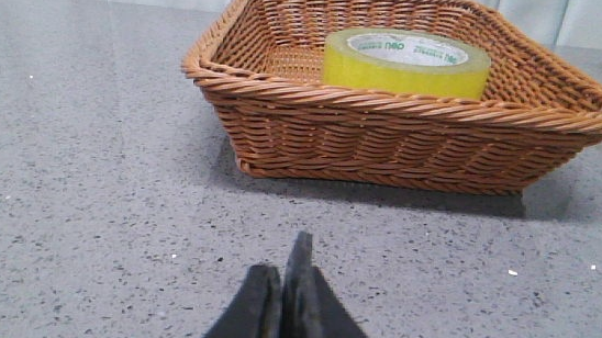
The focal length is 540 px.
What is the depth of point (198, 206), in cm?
28.4
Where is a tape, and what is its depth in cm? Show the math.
Pixel: (458, 66)
Edges: (324, 52), (487, 72)
Apparent size = sqrt((487 - 324)**2 + (72 - 52)**2) = 164 px
Actual size ~ 10.3 cm
Depth = focal length * actual size / apparent size = 540 * 10.3 / 164 = 33.9 cm
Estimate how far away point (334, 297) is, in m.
0.102
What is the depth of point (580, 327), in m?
0.226
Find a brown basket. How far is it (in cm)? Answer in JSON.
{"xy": [292, 126], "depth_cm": 28.1}
